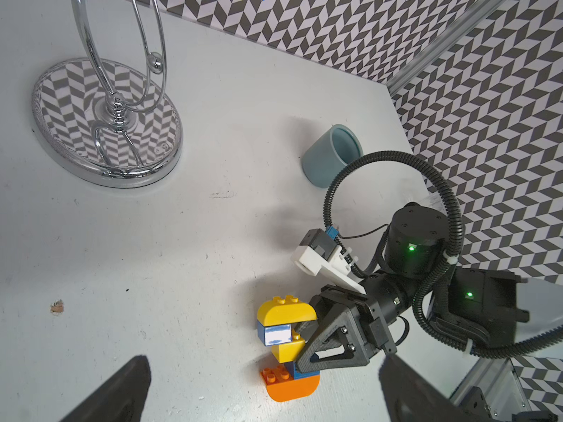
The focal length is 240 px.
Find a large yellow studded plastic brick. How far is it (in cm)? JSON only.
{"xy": [280, 311], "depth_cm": 26.2}
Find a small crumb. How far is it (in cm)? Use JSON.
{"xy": [57, 306], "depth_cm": 21.5}
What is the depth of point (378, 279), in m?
0.303
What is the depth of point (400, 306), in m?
0.285
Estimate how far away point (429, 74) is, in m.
0.668
